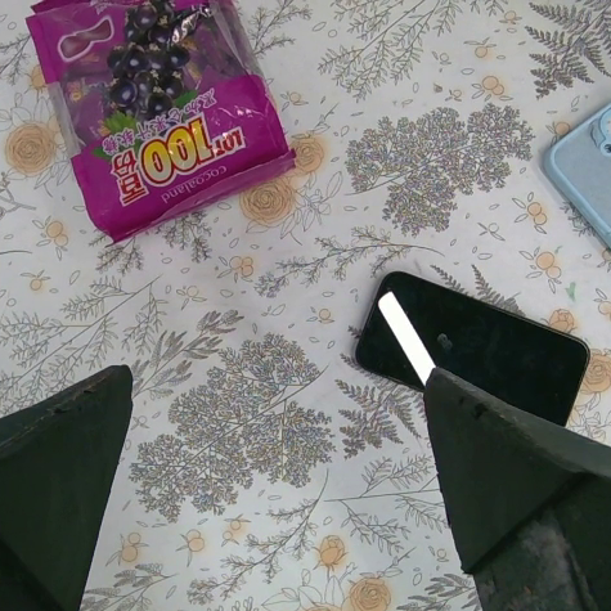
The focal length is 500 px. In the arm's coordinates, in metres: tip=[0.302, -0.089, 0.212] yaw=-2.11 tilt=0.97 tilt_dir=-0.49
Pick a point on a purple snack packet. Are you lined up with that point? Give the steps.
Purple snack packet: at (157, 117)
Spot straight below the gripper: (295, 371)
Error right in the image ≈ -0.079 m
Error up in the image ≈ 0.145 m
Image right, in the arm's axes = (cos(yaw), sin(yaw)) = (cos(-2.11), sin(-2.11)) = (-0.513, -0.858)
Image up, in the arm's axes = (-sin(yaw), cos(yaw)) = (0.858, -0.513)
Move = error right × image right + error up × image up = -0.079 × (-0.513, -0.858) + 0.145 × (0.858, -0.513) = (0.165, -0.007) m
Target = tip + move = (0.302, -0.089) + (0.165, -0.007) = (0.467, -0.096) m
Distance to move = √(0.165² + (-0.007)²) = 0.165 m
Lined up (within 0.02 m)? 0.165 ≥ 0.02, so no
